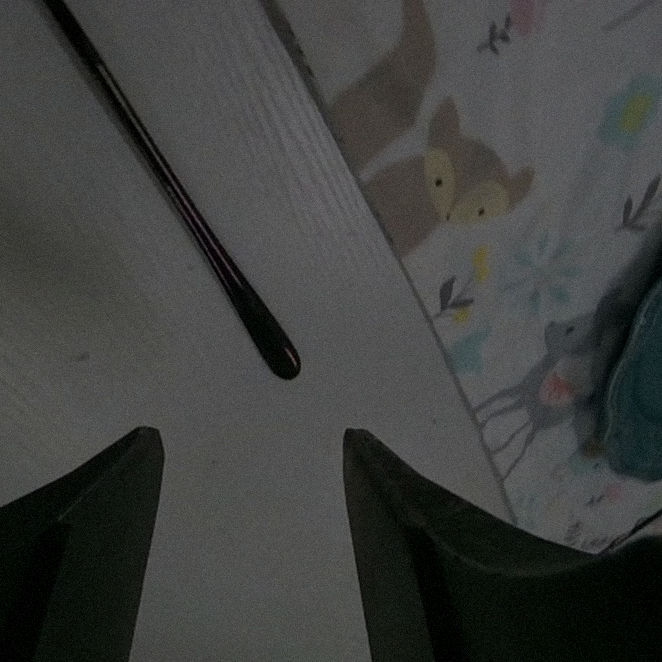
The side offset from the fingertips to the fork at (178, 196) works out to 0.021 m to the left.
